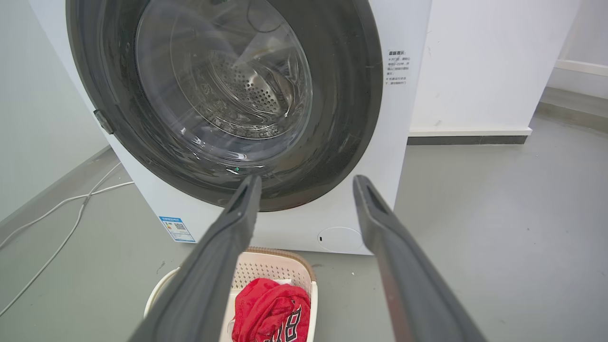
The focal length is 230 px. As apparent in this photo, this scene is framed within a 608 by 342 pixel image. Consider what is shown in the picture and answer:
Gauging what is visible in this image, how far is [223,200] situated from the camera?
0.480m
